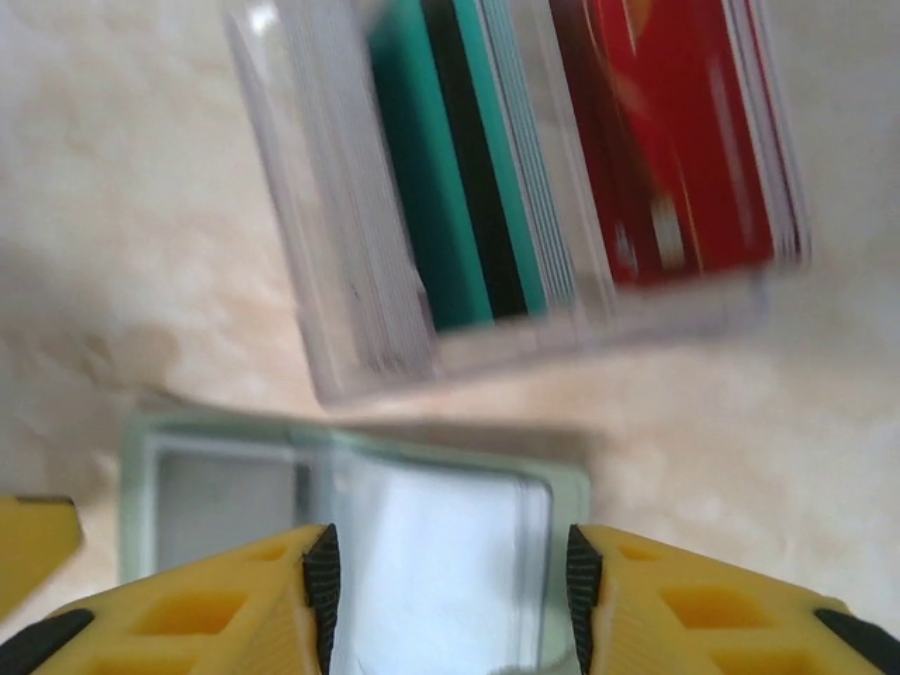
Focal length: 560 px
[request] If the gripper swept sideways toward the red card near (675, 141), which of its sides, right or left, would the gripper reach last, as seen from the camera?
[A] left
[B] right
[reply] [B] right
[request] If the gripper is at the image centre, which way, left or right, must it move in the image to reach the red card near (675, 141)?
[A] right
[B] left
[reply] [A] right
